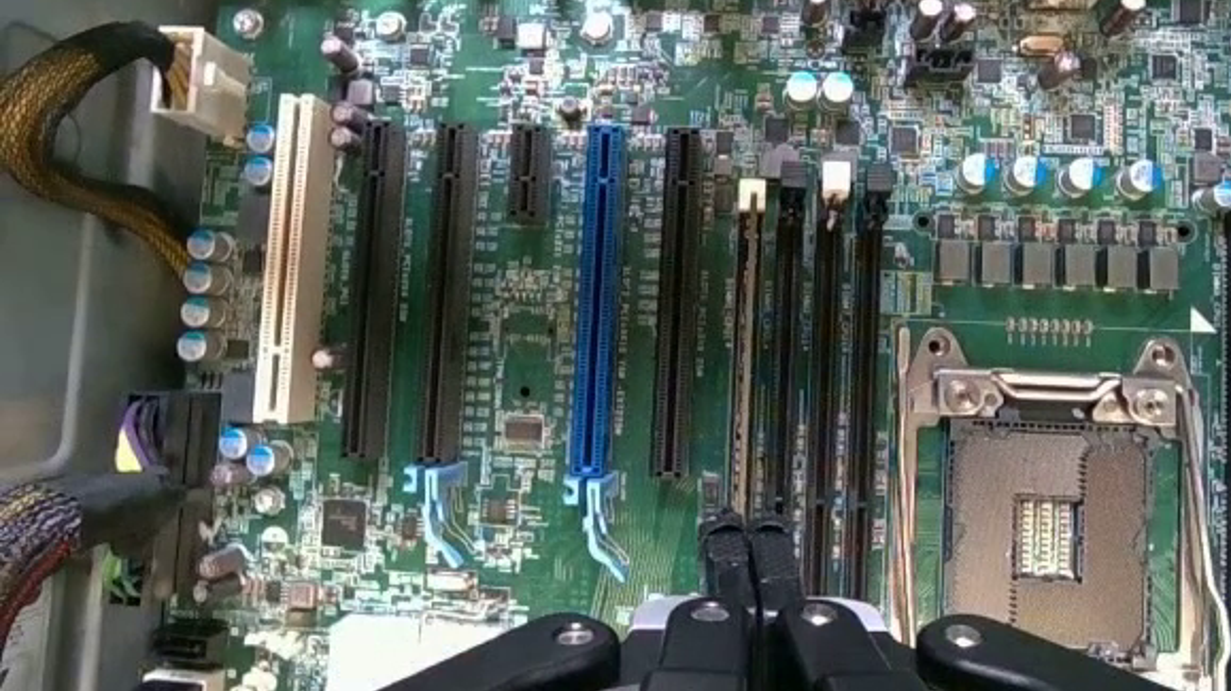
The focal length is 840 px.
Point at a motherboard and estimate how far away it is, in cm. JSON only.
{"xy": [819, 251], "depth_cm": 21.6}
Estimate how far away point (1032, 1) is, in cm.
21.6
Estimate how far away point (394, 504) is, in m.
0.223
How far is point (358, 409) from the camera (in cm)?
21.6
